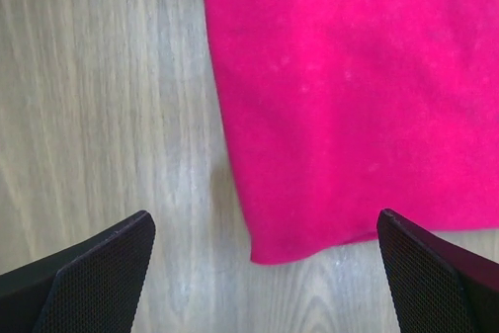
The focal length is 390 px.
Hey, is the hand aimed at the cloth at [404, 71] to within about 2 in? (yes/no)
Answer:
No
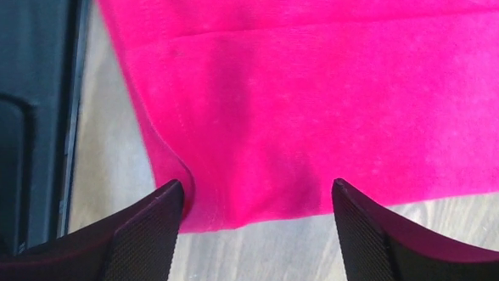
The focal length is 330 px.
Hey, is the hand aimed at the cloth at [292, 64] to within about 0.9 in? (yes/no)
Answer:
No
